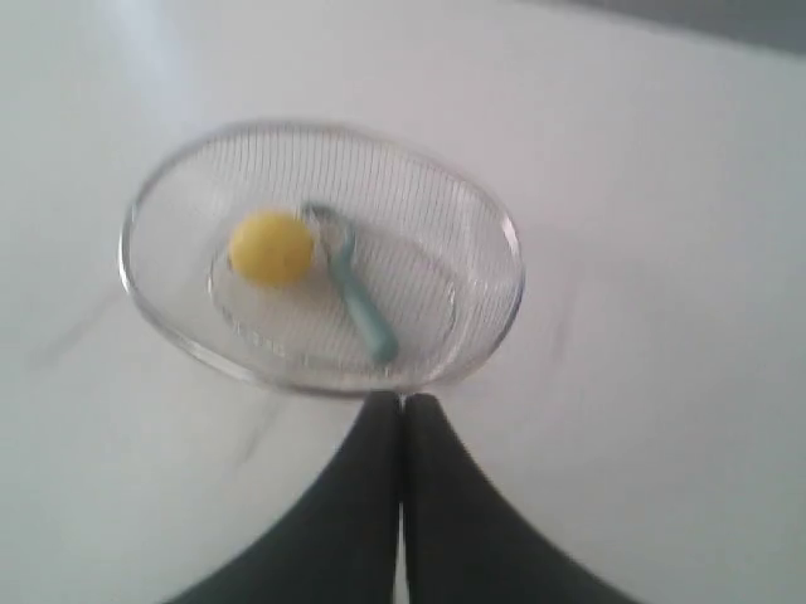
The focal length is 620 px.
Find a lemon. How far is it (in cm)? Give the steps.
Position in the image: (272, 242)
Edge pixels: (228, 249), (312, 249)
Span in pixels = 312 - 228 = 84 px
Physical span ≈ 6.5 cm
Distance from the camera = focal length · physical span / span in pixels = 620 · 6.5 / 84 = 48.0 cm
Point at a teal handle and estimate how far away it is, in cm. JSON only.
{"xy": [373, 327], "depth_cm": 48.2}
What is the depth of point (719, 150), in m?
0.578
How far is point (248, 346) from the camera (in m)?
0.498
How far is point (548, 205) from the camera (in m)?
0.557
